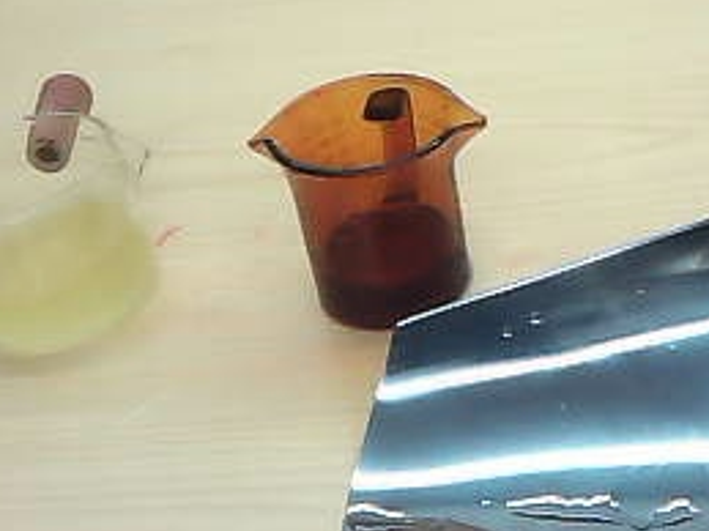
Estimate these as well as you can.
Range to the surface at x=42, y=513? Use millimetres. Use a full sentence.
Seen from the camera, the surface at x=42, y=513 lies at a depth of 361 mm.
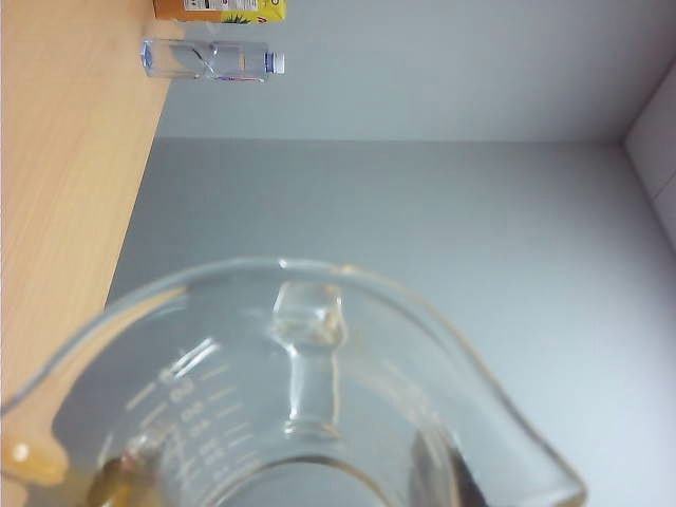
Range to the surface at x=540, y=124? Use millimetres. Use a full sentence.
Seen from the camera, the surface at x=540, y=124 lies at a depth of 2082 mm.
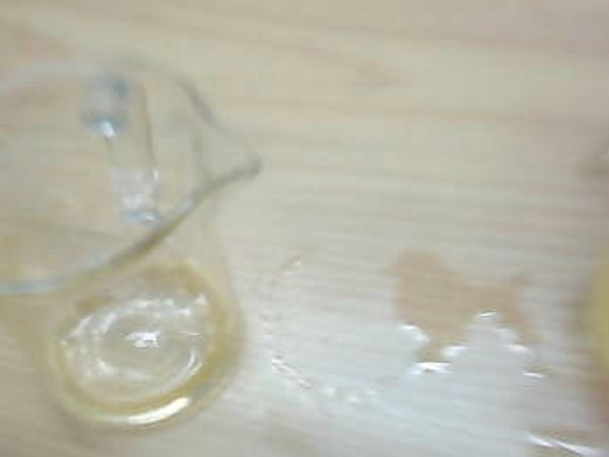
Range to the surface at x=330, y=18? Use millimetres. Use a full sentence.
Seen from the camera, the surface at x=330, y=18 lies at a depth of 264 mm.
